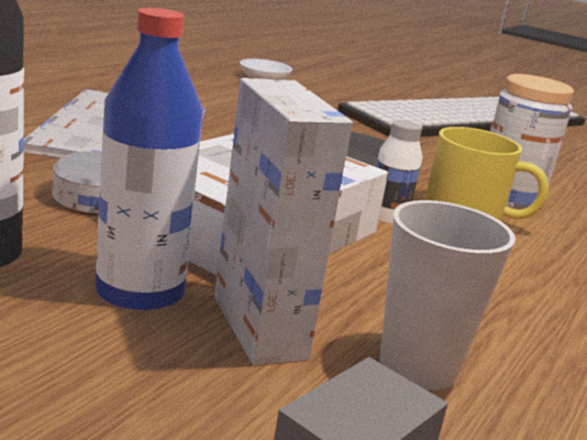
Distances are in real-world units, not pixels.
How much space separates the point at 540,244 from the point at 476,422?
1.120ft

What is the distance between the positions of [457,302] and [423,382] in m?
0.068

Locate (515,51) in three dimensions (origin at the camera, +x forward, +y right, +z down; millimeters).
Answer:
(1944, 564, -427)

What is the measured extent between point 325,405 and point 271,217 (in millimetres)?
136

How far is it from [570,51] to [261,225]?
1.821 m

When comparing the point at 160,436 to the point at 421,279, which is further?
the point at 421,279

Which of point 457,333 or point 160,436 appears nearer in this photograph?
point 160,436

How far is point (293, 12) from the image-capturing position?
78.99 inches

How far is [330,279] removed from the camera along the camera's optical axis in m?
0.653

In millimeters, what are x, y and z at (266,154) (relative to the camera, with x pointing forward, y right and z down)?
(486, -17, -42)

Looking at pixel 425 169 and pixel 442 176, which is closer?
pixel 442 176

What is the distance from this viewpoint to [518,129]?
2.739 ft

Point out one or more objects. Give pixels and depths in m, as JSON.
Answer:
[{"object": "cup", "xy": [438, 288], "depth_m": 0.483}, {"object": "bottle", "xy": [400, 166], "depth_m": 0.763}]

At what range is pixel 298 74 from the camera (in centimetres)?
134.8

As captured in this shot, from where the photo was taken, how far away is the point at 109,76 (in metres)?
1.152

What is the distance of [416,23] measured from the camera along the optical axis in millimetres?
2154

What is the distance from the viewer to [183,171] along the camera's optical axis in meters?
0.534

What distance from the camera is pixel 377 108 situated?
1.141 metres
